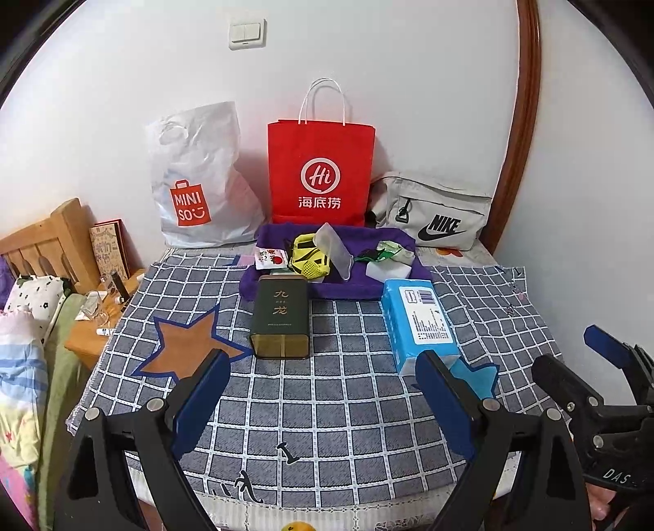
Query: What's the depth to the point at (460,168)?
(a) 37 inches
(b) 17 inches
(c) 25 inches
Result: c
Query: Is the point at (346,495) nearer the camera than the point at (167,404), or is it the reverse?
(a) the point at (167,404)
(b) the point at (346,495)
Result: a
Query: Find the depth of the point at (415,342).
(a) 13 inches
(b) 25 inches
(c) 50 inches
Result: a
